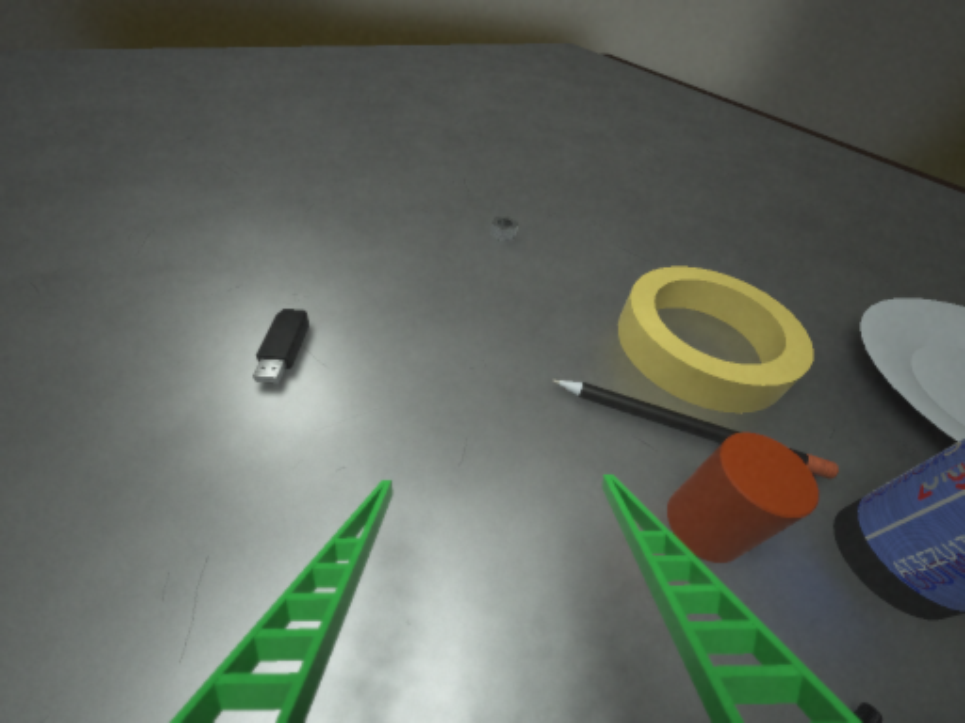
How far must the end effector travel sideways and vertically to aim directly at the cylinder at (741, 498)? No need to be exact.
0.08 m right / 0.01 m down
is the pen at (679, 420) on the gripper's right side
yes
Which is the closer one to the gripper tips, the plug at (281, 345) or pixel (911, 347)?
the plug at (281, 345)
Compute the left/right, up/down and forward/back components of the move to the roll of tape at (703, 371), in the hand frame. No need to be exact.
0.11 m right / 0.01 m up / 0.09 m forward
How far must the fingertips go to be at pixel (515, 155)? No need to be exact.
0.41 m
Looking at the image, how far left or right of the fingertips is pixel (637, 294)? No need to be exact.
0.09 m right
